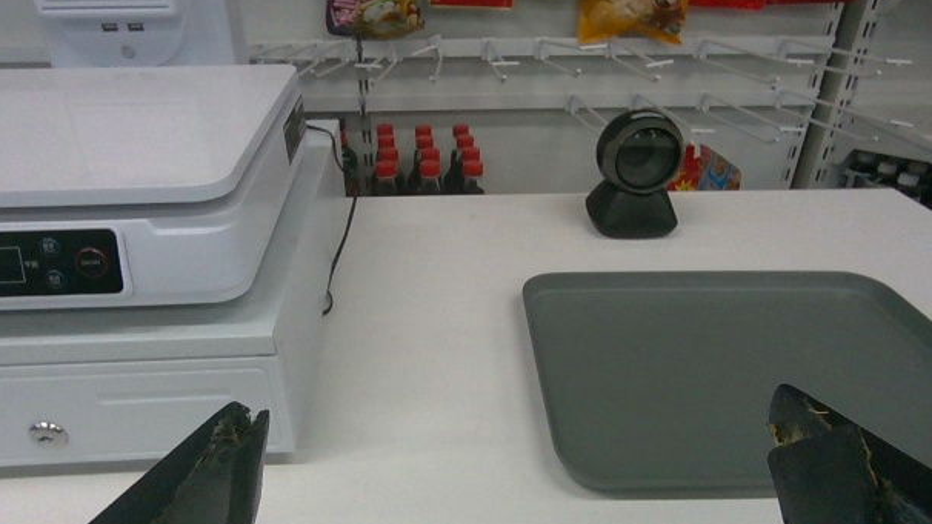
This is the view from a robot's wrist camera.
(1) The tray closer than 10 inches to the fingertips?
Solution: no
